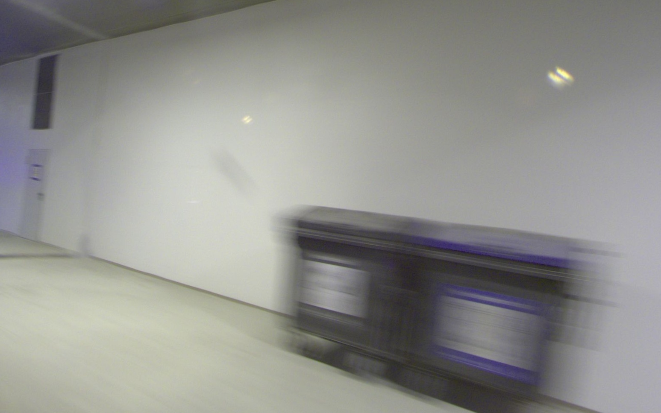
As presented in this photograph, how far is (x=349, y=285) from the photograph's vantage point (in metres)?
3.73

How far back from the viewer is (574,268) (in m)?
2.94

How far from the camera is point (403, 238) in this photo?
358 centimetres

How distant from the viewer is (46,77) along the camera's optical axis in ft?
33.0

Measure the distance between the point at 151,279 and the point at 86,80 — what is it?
4.66 meters

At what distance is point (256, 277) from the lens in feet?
19.4

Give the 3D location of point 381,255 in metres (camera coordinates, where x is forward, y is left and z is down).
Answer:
(3.61, -0.44, 0.41)

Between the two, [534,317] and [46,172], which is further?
[46,172]

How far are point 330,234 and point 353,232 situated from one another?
265 millimetres

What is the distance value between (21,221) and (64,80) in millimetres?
3443

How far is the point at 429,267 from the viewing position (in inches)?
137

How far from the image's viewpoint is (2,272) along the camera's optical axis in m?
6.16

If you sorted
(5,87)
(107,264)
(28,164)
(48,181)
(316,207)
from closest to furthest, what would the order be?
(316,207)
(107,264)
(48,181)
(28,164)
(5,87)

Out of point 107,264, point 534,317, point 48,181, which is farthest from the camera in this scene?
point 48,181

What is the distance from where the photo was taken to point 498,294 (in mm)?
3178

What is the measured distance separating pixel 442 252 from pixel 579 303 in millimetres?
1033

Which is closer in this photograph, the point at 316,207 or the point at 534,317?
the point at 534,317

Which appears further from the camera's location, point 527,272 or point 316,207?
point 316,207

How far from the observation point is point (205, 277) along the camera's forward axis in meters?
6.47

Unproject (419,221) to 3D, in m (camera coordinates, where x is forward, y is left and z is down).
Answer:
(4.73, -1.00, 0.16)

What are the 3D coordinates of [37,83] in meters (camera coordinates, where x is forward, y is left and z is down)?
(10.15, 6.99, -2.82)

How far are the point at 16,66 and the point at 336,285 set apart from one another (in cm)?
1158

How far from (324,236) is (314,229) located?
0.13 meters
